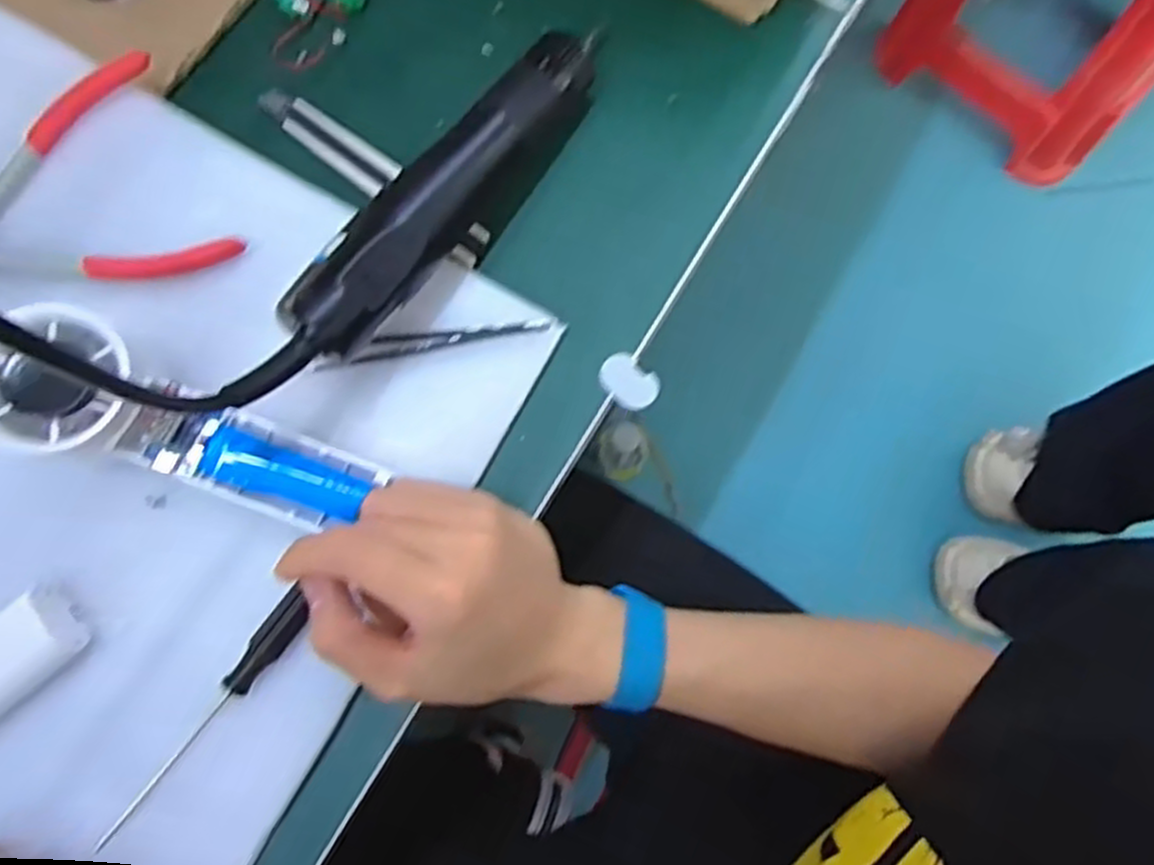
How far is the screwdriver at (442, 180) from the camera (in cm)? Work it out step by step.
Opposite edges: (290, 331), (597, 45)
Real span parallel to the image plane ≈ 19.0 cm
Span in pixels = √((597 − 290)² + (331 − 45)²) = 420 px
Focal length ≈ 780 px
Distance = focal length × real span / span in pixels = 780 × 19.0 / 420 = 35.3 cm
